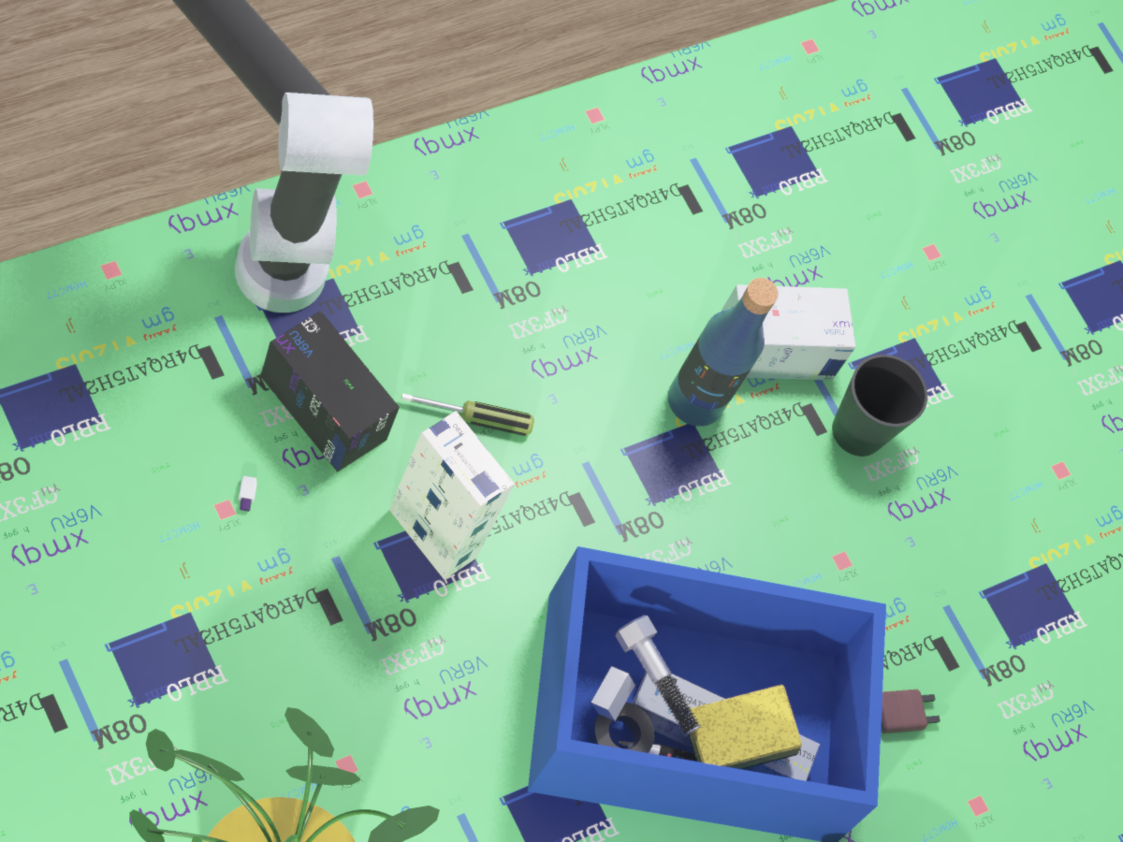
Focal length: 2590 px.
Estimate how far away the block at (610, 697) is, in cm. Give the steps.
Actual span ≈ 4.3 cm
Edges: (601, 714), (624, 673)
Span in pixels = √((624 - 601)² + (714 - 673)²) = 47 px
Depth = focal length × actual span / span in pixels = 2590 × 4.3 / 47 = 237.0 cm
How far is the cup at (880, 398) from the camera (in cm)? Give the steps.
Actual span ≈ 11.0 cm
Edges: (837, 442), (913, 366)
Span in pixels = √((913 - 837)² + (442 - 366)²) = 107 px
Depth = focal length × actual span / span in pixels = 2590 × 11.0 / 107 = 266.3 cm
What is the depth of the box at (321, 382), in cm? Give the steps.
Actual span ≈ 13.9 cm
Edges: (283, 334), (374, 447)
Span in pixels = √((374 - 283)² + (447 - 334)²) = 145 px
Depth = focal length × actual span / span in pixels = 2590 × 13.9 / 145 = 248.3 cm
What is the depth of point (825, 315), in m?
2.61
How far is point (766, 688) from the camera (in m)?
2.50
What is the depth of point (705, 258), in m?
2.70
